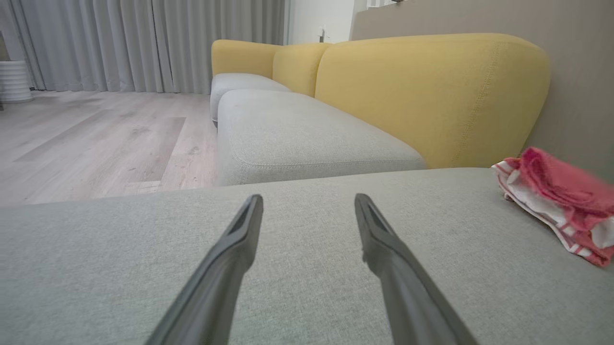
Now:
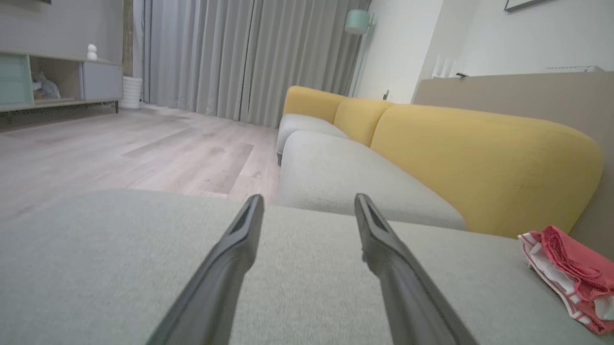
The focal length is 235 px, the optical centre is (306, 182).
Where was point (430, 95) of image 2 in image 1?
[368, 28]
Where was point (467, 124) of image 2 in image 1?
[412, 50]
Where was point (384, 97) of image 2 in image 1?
[321, 38]
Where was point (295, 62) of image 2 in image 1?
[214, 12]
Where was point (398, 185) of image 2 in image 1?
[349, 132]
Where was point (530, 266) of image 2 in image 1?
[508, 197]
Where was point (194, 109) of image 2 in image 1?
[104, 88]
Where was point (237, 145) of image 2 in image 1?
[165, 121]
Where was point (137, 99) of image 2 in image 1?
[27, 87]
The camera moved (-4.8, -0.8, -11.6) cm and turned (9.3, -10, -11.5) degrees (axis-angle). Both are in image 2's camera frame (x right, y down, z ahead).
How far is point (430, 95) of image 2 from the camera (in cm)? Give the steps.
In image 1: (368, 28)
Lens distortion: small
With the camera's turn undone = (368, 28) rotated by (-9.3, 10, 11.5) degrees = (433, 88)
Shift in y = 88 − 95 = -7 px, too small to triangulate
Depth by eye ≈ 161.1 cm
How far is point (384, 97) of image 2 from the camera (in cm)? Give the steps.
In image 1: (321, 38)
Lens distortion: small
With the camera's turn undone = (321, 38) rotated by (-9.3, 10, 11.5) degrees = (384, 91)
Shift in y = 91 − 97 = -6 px, too small to triangulate
Depth by eye ≈ 228.9 cm
